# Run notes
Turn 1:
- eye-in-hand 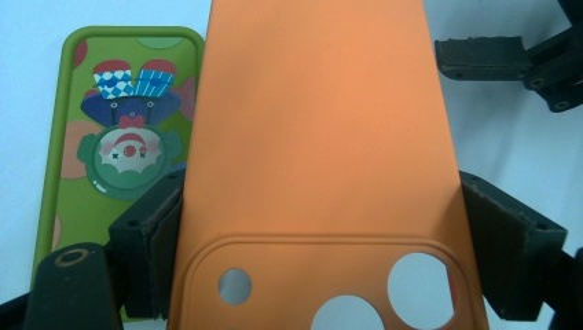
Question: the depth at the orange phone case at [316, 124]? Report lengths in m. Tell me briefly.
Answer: 0.079 meters from the camera.

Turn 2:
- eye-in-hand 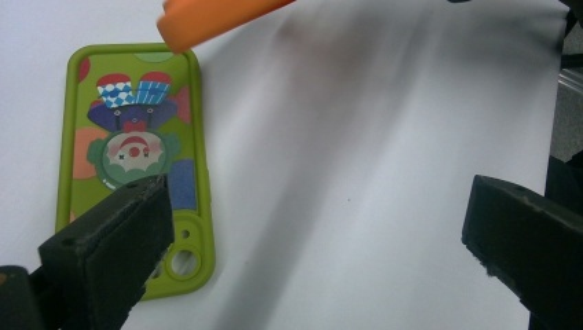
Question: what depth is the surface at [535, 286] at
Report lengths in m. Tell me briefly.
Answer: The depth is 0.067 meters.

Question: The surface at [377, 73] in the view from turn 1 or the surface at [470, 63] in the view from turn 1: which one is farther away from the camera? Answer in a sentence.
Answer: The surface at [470, 63] in the view from turn 1 sits farther back.

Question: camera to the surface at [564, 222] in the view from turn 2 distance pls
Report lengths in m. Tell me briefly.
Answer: That's 0.062 meters.

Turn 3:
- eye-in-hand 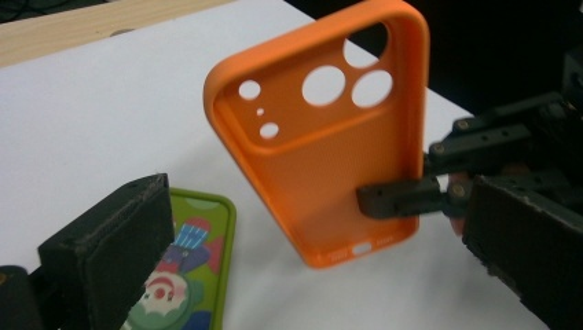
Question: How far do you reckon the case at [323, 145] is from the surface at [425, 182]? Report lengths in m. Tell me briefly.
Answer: It comes to 0.057 meters.

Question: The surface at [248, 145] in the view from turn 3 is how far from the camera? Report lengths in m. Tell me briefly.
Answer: Estimated at 0.118 meters.

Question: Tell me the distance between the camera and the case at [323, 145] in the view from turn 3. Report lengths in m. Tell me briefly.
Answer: Estimated at 0.129 meters.

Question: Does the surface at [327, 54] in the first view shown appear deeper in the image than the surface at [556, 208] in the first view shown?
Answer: no

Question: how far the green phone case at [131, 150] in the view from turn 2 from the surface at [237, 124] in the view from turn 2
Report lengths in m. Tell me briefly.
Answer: That's roughly 0.064 meters.

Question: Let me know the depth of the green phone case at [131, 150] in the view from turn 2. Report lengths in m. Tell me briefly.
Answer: I'd say 0.168 meters.

